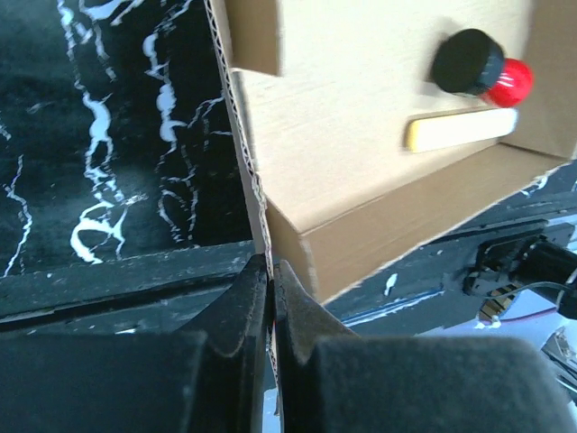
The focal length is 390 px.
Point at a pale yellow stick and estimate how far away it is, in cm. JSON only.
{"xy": [435, 133], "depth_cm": 29.2}
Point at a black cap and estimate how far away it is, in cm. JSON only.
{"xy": [467, 67], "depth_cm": 25.6}
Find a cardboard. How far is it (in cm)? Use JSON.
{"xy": [361, 198], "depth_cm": 29.1}
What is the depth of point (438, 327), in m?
0.459
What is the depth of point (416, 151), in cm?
29.0
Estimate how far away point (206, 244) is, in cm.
24.8
